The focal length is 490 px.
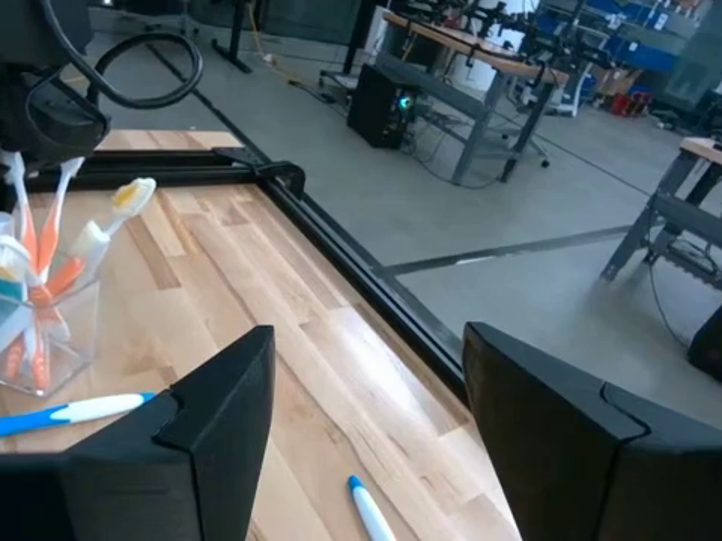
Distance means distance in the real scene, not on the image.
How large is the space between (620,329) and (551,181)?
6.451 feet

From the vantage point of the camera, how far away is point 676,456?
5.7cm

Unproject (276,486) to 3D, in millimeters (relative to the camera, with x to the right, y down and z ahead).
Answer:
(-60, 151, 340)

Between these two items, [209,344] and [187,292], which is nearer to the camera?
[209,344]

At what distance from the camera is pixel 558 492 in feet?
0.26

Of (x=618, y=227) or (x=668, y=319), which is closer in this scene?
(x=668, y=319)

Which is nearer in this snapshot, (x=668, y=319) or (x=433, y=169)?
(x=668, y=319)

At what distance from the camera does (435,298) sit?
2.21 meters

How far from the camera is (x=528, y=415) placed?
8.6 centimetres

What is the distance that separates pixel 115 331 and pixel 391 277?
186.1 cm

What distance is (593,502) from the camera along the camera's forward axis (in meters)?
0.07

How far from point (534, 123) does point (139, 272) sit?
361.5 centimetres

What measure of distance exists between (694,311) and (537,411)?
3.28 meters

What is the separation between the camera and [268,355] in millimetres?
94

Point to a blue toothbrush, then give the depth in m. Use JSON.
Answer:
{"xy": [2, 426], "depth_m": 0.306}

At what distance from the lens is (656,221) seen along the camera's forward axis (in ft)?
8.98

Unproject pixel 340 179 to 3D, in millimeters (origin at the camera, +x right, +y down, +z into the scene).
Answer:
(-128, -554, 2973)

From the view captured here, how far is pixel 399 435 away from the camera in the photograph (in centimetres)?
41.1
